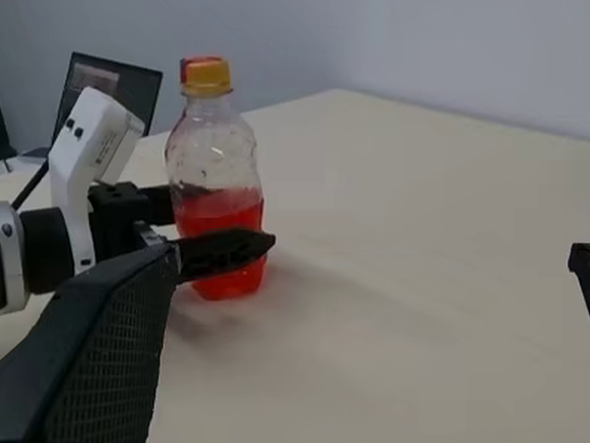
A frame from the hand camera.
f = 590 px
width (the yellow cap):
1.1 inches.
estimated depth of the yellow cap:
13.6 inches.
the bottle distance from viewpoint:
13.9 inches.
straight-line distance the bottle at (211, 147) to the yellow cap at (203, 74):
1.7 inches.
